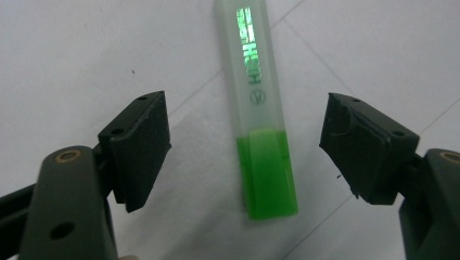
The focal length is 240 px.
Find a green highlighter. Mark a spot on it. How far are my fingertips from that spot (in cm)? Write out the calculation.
Where the fingertips would meet: pixel (240, 119), depth ≈ 10.8 cm
Green highlighter: pixel (251, 78), depth ≈ 11.1 cm
Ahead = object depth − fingertip depth = 11.1 − 10.8 = 0.3 cm
Right of the fingertips ≈ 0.5 cm
Down from the fingertips ≈ -2.0 cm
Straight-line distance = √(ahead² + right² + down²) = √(0.3² + 0.5² + (-2.0)²) = 2.1 cm
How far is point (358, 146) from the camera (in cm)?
8.2
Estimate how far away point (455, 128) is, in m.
0.120
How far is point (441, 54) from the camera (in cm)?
12.1
